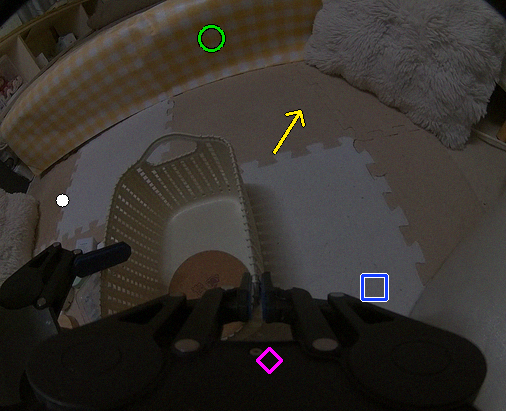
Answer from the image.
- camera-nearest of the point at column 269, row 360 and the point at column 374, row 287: point at column 269, row 360
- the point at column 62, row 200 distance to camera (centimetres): 39.6
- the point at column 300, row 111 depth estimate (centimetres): 34.8
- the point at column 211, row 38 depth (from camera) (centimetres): 35.4
